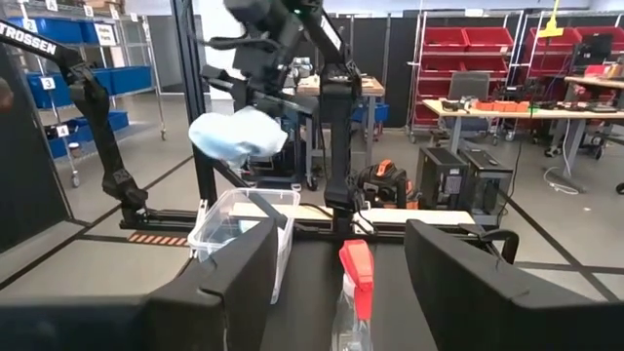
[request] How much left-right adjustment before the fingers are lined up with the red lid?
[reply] 3.6 cm right
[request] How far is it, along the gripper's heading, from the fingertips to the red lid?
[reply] 19.3 cm
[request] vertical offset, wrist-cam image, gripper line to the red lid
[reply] 14.5 cm down
